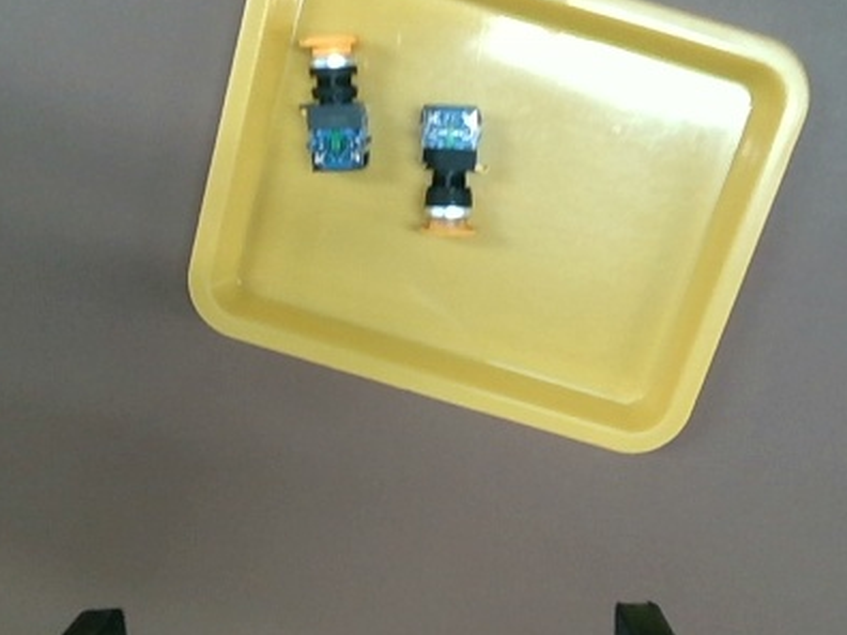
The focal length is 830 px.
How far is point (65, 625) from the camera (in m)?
0.630
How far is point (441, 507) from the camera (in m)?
0.580
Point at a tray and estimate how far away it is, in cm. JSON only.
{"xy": [593, 274], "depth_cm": 53.5}
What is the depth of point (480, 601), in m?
0.595
